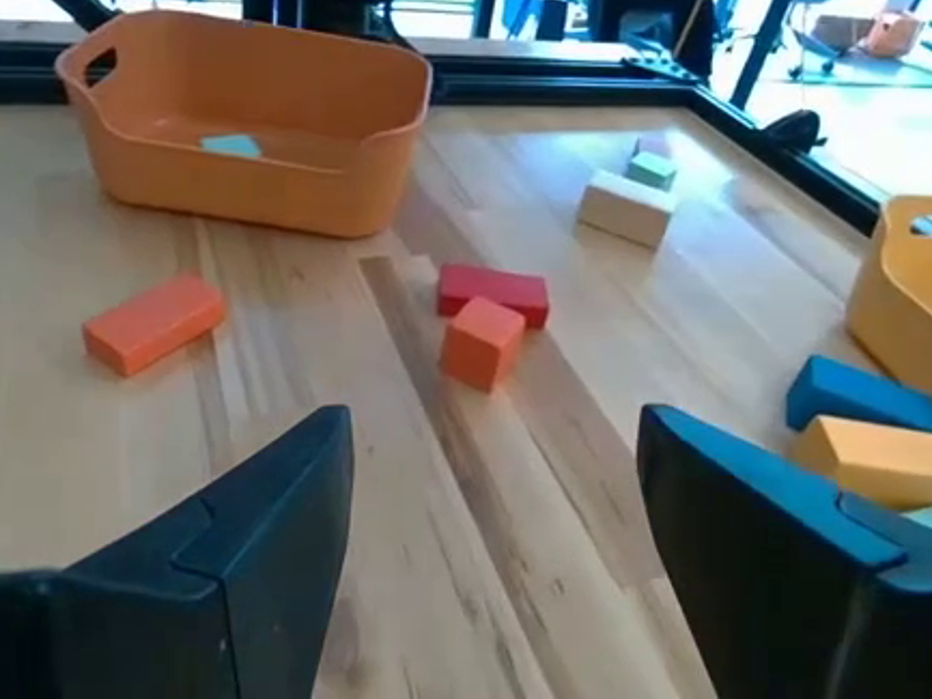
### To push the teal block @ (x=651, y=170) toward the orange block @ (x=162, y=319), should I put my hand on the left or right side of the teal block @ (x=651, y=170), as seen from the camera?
right

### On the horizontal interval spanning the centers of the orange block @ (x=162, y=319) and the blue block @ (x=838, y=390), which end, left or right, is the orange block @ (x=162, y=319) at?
left

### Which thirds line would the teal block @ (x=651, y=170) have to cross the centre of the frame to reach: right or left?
left

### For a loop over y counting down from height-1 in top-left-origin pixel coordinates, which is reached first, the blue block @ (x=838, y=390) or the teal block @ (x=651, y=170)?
the blue block

